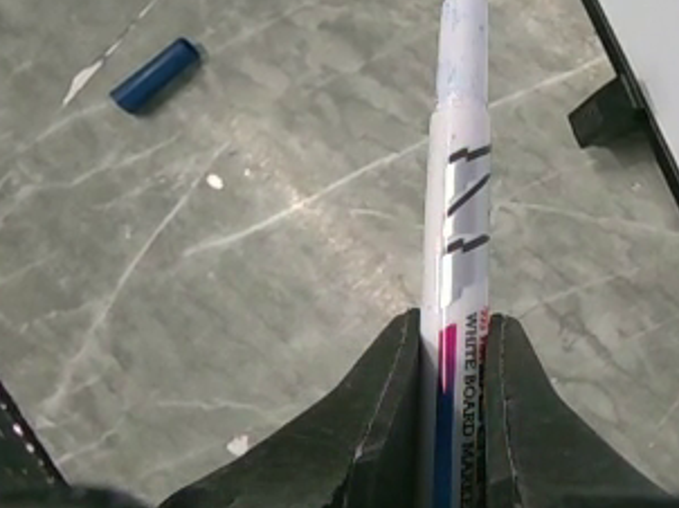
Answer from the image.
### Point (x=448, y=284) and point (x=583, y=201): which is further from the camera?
Looks like point (x=583, y=201).

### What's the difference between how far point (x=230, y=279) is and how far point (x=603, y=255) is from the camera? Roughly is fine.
Something like 7 cm.

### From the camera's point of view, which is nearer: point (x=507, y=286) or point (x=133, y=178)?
That's point (x=507, y=286).

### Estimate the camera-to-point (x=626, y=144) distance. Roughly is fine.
30 cm.

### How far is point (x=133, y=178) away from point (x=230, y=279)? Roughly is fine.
About 7 cm apart.

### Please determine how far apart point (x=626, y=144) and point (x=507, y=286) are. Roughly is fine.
Best guess: 7 cm.

